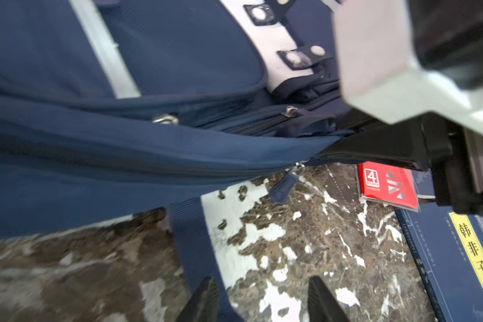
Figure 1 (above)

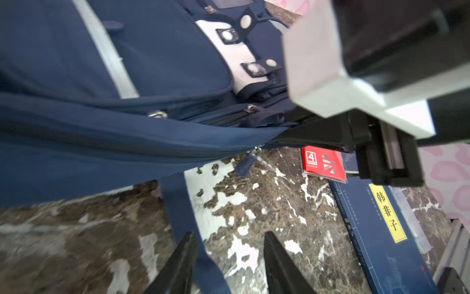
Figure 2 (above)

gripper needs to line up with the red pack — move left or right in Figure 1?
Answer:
right
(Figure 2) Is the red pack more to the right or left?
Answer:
right
